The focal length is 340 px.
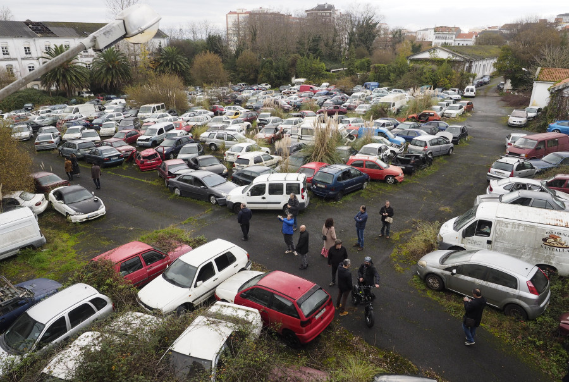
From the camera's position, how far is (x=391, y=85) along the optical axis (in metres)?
51.2

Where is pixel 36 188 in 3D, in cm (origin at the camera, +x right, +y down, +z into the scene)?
(-1196, -11, 1650)

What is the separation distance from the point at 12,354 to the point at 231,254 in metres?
4.90

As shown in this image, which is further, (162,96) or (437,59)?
(437,59)

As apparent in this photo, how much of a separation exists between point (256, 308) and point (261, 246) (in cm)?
437

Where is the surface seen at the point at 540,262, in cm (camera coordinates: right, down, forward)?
(686, 192, 914)

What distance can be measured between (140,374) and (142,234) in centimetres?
820

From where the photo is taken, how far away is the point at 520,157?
18.9 m

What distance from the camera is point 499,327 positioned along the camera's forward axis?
7.74 meters

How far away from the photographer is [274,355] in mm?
6027

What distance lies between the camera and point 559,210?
393 inches

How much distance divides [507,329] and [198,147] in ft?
59.0

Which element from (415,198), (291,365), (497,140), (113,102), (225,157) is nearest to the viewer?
(291,365)

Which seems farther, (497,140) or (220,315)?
(497,140)

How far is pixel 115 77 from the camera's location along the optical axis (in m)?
48.4

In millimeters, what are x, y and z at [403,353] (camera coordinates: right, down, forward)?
(2451, 3366, 7059)

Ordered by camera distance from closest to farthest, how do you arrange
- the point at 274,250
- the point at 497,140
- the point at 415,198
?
the point at 274,250
the point at 415,198
the point at 497,140

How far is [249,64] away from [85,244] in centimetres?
5695

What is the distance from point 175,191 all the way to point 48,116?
27.5 meters

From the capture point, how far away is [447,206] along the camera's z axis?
565 inches

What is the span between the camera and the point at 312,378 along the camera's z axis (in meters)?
5.78

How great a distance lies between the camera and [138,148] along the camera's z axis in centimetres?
2506

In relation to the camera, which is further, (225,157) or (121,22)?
(225,157)
